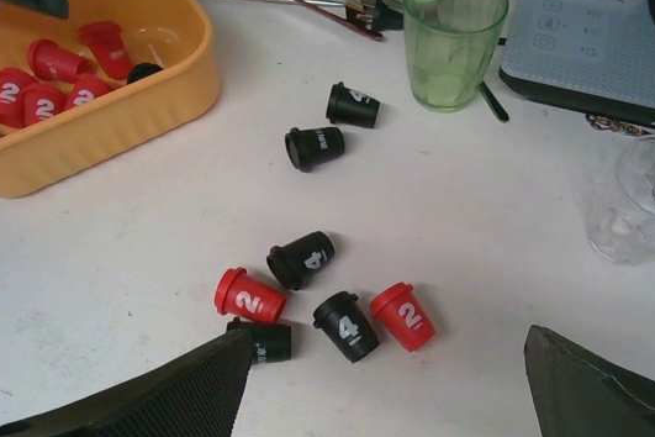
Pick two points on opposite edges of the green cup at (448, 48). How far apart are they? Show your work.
Real size ≈ 7.0 cm
Edge pixels: (406, 48), (494, 48)
Size in pixels = 494 − 406 = 88 px
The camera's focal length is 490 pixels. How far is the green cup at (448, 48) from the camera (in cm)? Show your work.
Distance from the camera = focal length × real size ÷ size in pixels = 490 × 7.0 ÷ 88 = 39.0 cm
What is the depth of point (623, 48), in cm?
41.2
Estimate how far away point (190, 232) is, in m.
0.386
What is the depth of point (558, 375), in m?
0.121
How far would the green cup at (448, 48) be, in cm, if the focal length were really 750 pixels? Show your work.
Distance from the camera = focal length × real size ÷ size in pixels = 750 × 7.0 ÷ 88 = 59.7 cm
